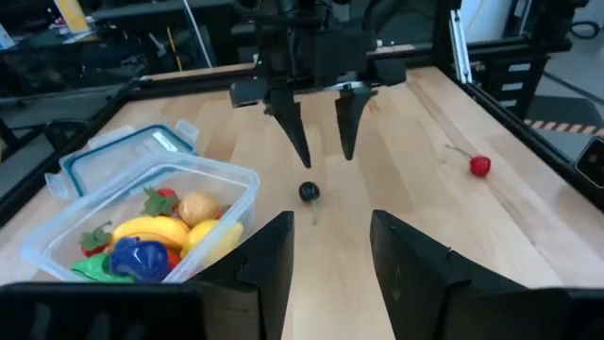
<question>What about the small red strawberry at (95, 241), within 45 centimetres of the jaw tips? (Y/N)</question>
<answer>Y</answer>
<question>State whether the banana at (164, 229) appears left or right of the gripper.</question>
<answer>left</answer>
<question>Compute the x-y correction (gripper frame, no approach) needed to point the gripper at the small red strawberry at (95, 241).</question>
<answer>left by 21.8 centimetres and down by 11.0 centimetres</answer>
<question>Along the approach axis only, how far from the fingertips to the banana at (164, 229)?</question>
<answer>17.5 centimetres</answer>
